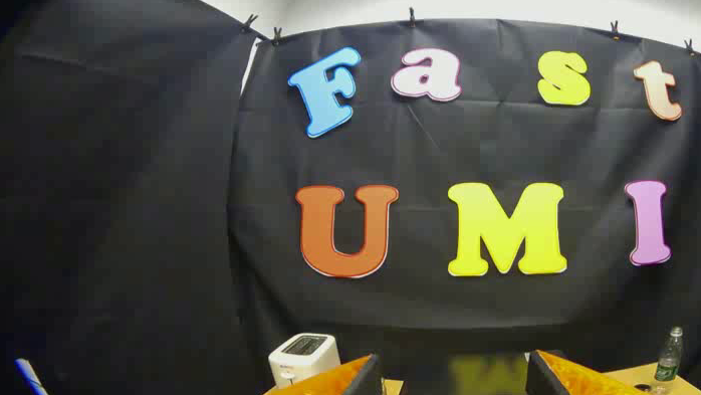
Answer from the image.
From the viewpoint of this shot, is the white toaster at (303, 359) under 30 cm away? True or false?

False

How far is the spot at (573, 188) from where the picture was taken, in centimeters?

71.4 cm

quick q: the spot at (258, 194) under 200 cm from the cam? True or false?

True

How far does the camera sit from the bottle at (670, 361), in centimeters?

32.3 cm

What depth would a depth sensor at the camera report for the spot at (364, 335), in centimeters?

81.1 cm

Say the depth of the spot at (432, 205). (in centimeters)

83.1 cm

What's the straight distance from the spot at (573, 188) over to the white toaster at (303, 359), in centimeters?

84.6 cm

